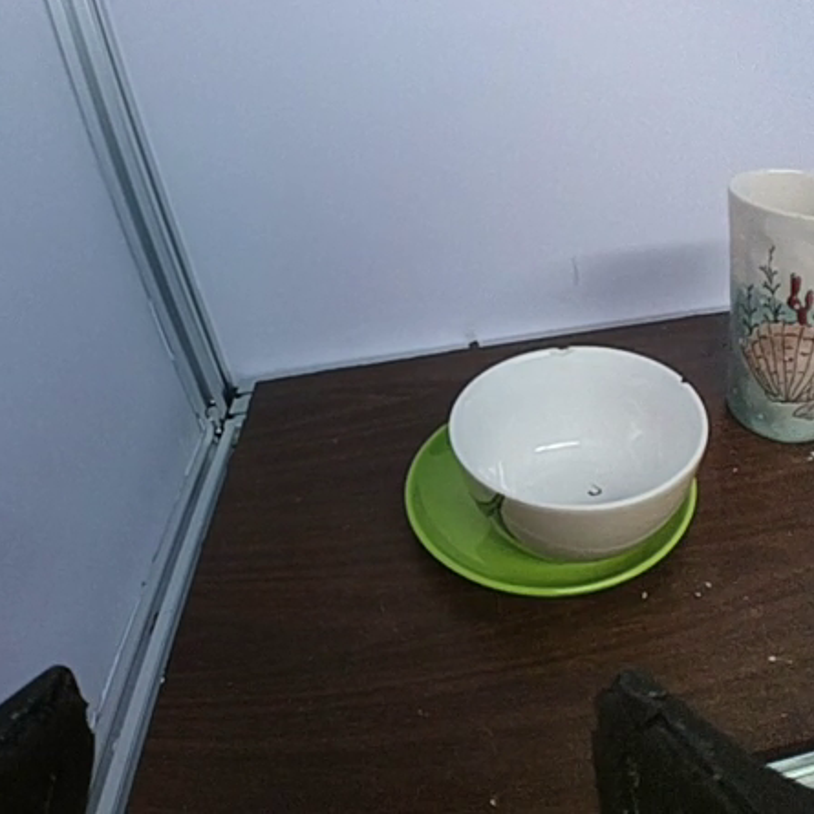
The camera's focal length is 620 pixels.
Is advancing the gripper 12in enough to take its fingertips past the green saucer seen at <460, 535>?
yes
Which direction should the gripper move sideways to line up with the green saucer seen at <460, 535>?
right
